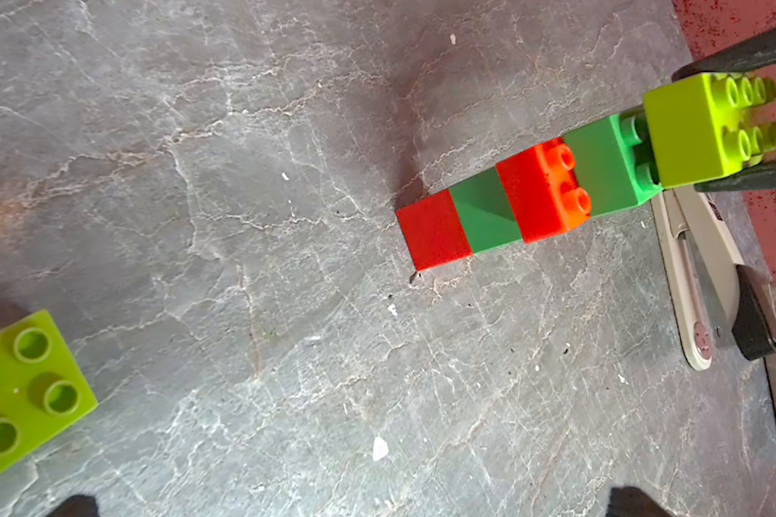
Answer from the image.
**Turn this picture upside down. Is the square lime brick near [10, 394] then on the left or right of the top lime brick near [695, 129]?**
right

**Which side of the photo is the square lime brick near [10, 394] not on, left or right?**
right

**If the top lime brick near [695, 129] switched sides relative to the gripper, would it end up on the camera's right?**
no

